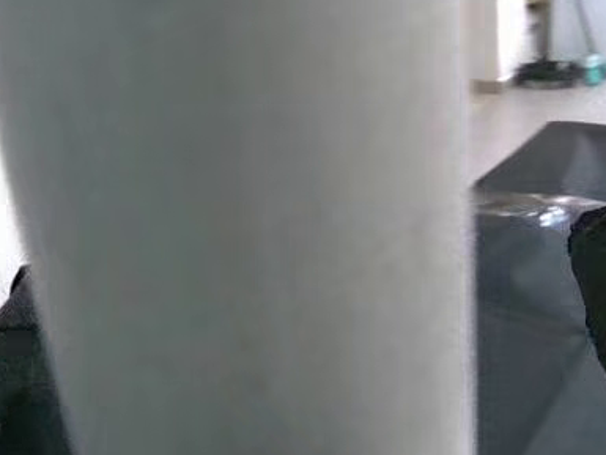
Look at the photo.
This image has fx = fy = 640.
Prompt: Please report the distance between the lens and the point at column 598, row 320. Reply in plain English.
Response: The distance from the camera to the point at column 598, row 320 comes out to 9 centimeters.

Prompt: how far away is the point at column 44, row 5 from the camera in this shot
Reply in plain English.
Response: The point at column 44, row 5 sits 5 centimeters from the camera.

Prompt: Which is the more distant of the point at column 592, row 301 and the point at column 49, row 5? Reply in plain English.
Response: Out of the point at column 592, row 301 and the point at column 49, row 5, the one further from the camera is the point at column 592, row 301.

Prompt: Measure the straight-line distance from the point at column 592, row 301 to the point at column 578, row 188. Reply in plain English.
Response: The actual distance between the point at column 592, row 301 and the point at column 578, row 188 is close to 53 centimeters.

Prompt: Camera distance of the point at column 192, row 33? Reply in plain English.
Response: From where the picture was taken, the point at column 192, row 33 is about 5 centimeters away.

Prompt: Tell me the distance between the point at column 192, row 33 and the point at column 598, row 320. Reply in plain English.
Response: The point at column 192, row 33 and the point at column 598, row 320 are 7 centimeters apart.

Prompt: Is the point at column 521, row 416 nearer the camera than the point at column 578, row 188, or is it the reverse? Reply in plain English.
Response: Between the point at column 521, row 416 and the point at column 578, row 188, the one that comes first in depth is the point at column 521, row 416.

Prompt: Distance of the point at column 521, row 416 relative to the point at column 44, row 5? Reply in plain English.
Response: Between the point at column 44, row 5 and the point at column 521, row 416, the distance is 31 centimeters.

